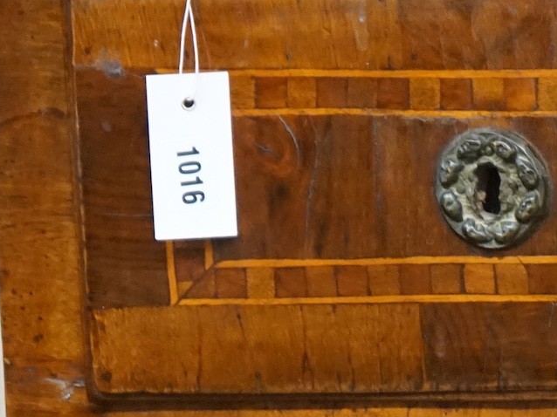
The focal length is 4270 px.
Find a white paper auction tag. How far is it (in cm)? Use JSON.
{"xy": [191, 156], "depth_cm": 186.3}
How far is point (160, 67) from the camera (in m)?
1.863
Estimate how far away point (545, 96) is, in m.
1.832
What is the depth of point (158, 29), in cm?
185.9
